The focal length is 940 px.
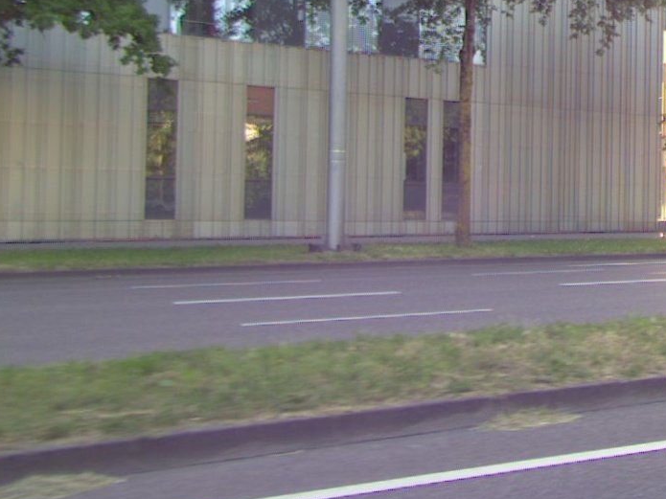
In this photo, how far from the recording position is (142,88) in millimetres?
26926

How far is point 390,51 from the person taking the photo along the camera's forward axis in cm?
2906

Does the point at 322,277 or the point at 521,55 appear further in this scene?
the point at 521,55

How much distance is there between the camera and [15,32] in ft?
84.9

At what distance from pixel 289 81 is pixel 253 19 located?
6.42 ft

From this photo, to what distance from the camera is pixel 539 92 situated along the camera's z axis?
102 feet

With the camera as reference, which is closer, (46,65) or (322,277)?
(322,277)

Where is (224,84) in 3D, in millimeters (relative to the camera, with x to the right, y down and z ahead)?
(-2902, -4446, 27562)

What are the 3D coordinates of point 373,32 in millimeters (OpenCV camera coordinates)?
(1231, -6386, 29038)

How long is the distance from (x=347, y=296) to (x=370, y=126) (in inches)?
677

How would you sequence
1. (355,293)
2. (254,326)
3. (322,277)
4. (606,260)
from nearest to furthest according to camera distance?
1. (254,326)
2. (355,293)
3. (322,277)
4. (606,260)

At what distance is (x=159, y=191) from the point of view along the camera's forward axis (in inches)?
1074

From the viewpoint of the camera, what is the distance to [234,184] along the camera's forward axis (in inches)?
1095

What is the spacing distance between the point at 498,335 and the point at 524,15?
25.2 metres

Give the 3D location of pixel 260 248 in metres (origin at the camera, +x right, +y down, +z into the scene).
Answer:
(-1.41, -0.03, 20.45)

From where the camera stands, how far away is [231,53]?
2758cm

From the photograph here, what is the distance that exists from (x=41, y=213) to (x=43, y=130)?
79.0 inches

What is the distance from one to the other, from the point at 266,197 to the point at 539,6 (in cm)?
940

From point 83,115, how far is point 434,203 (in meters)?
10.2

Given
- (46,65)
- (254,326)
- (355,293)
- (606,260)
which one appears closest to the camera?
(254,326)

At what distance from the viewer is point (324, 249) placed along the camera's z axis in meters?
20.4

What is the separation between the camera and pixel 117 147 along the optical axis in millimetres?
26837

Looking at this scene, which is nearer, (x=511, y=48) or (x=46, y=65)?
(x=46, y=65)
